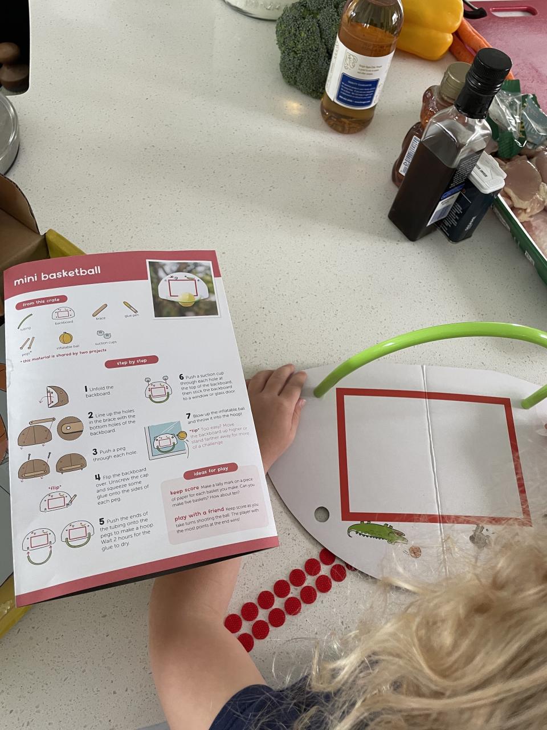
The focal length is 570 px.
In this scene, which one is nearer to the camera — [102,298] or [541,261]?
[102,298]

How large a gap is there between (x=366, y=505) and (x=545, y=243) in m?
0.43

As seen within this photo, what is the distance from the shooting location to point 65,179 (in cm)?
73

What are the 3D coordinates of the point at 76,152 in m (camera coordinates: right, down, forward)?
(-0.26, -0.28, 0.75)

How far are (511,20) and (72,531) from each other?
105 cm

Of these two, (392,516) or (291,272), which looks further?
(291,272)

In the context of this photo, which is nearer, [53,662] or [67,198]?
[53,662]

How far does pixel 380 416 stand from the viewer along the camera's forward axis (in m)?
0.62

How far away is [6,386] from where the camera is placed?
0.51 metres

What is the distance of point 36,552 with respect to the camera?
0.41 m

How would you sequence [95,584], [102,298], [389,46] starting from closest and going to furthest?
[95,584] → [102,298] → [389,46]

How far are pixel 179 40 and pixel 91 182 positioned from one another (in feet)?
1.05

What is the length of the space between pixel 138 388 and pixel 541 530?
0.35 meters

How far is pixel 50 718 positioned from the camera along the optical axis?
1.47 feet

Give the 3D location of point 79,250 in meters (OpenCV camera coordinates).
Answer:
(-0.20, -0.12, 0.57)

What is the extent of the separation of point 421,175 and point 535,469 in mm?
359

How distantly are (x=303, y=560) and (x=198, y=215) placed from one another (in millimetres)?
445

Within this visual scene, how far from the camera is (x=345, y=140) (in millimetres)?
838

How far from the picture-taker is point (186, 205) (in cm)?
74

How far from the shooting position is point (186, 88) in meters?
0.84

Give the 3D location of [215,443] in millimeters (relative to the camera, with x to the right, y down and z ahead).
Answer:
(-48, 66, 474)

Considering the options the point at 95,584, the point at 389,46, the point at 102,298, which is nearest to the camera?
the point at 95,584

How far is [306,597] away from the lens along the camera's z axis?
52 centimetres
